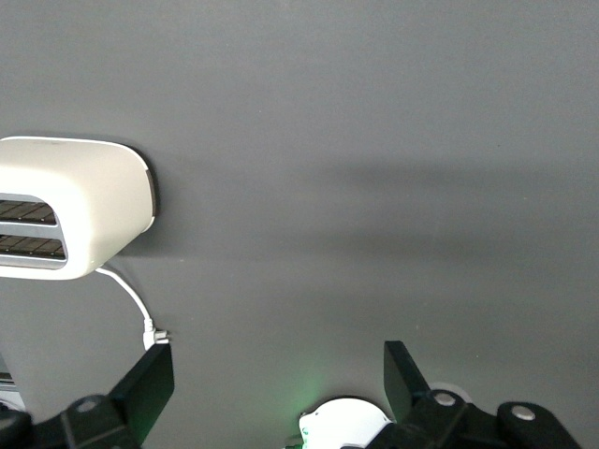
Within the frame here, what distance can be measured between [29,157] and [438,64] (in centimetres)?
47.6

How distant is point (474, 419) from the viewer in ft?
0.336

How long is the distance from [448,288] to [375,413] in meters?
0.276

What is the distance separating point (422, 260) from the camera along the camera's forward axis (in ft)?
1.722

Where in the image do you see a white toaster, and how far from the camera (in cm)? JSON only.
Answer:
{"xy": [66, 205], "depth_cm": 36.1}

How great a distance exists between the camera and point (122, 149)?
47.6cm

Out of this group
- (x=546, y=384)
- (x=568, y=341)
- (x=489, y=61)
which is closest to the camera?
(x=489, y=61)

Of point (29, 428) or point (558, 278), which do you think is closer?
point (29, 428)

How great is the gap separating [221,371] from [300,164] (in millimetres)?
409

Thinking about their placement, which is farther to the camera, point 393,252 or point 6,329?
point 6,329

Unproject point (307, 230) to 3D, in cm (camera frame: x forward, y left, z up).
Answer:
(52.2, -0.7, -0.3)

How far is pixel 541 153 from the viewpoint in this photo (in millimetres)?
451

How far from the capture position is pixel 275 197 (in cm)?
50.6

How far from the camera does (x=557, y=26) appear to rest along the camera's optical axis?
39.6cm

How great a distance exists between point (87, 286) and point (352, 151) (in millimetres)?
484

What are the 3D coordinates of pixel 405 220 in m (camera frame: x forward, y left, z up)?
(0.502, -0.143, 0.011)

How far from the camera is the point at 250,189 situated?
1.656 feet

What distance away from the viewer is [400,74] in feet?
1.405
